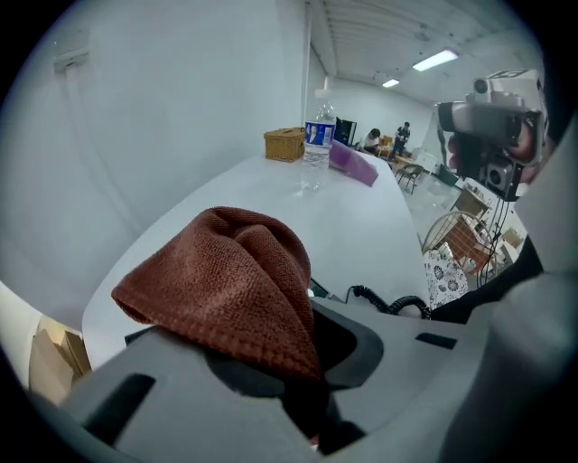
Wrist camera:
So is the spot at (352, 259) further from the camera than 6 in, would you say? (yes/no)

Yes.

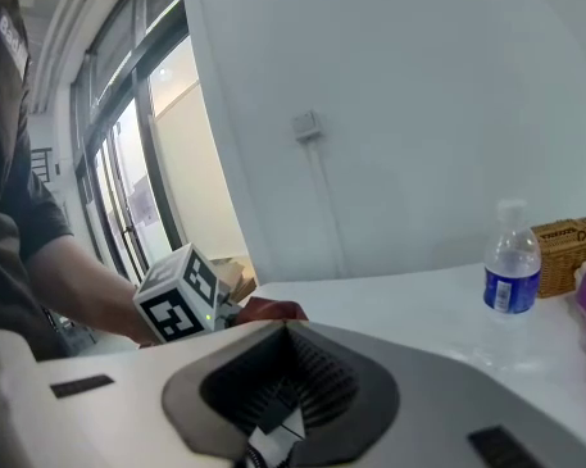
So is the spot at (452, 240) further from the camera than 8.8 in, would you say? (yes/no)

Yes.

